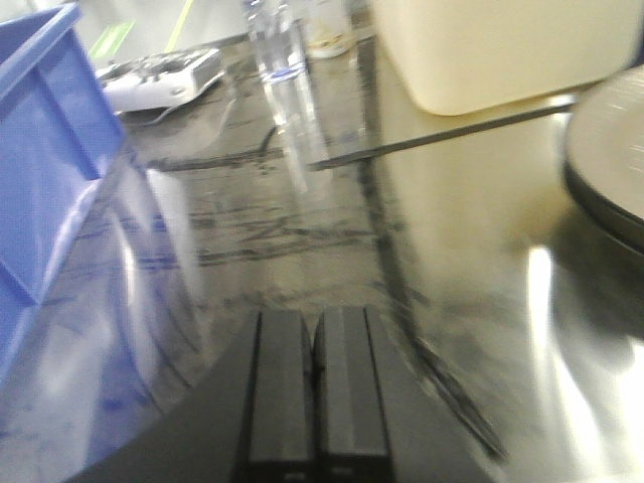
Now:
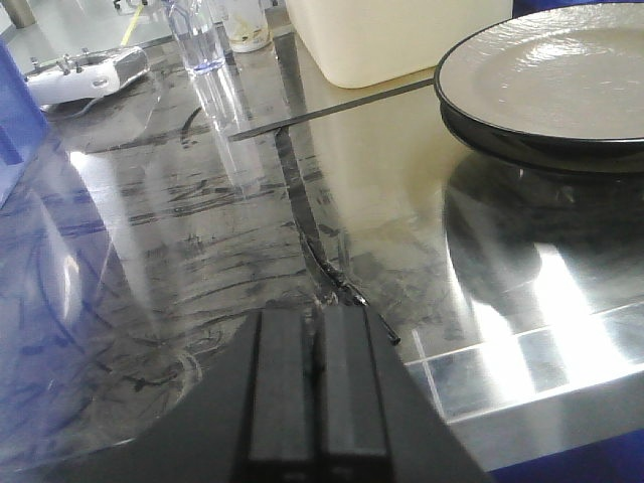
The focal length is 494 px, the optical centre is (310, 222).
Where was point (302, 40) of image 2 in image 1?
[388, 49]
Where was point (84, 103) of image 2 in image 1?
[159, 110]
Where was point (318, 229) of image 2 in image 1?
[410, 296]
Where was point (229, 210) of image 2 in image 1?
[311, 259]
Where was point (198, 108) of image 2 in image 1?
[275, 125]
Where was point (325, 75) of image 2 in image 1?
[413, 97]
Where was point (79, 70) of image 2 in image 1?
[158, 79]
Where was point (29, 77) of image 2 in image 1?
[108, 82]
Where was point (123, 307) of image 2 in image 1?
[202, 365]
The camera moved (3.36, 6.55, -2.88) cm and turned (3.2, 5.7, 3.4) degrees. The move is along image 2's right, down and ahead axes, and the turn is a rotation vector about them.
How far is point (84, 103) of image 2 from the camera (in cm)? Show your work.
In image 1: (159, 110)
Lens distortion: small
Corrected for the turn = (159, 110) rotated by (-3.2, -5.7, -3.4) degrees = (100, 146)
Parallax in y = 146 - 103 = 43 px
Pixels from centre = 146 - 222 = -76 px
Depth = (focal length · move down - pixels from centre · move ahead) / parallax = (494 · 6.55 - (-76) · (-2.88)) / 43 = (3235.7 - 218.88) / 43 = 3016.82 / 43 = 70.2 cm
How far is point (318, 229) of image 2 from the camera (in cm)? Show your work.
In image 1: (410, 296)
Lens distortion: small
Corrected for the turn = (410, 296) rotated by (-3.2, -5.7, -3.4) degrees = (365, 319)
Parallax in y = 319 - 229 = 90 px
Pixels from centre = 319 - 222 = 97 px
Depth = (focal length · move down - pixels from centre · move ahead) / parallax = (494 · 6.55 - 97 · (-2.88)) / 90 = (3235.7 - (-279.36)) / 90 = 3515.06 / 90 = 39.1 cm
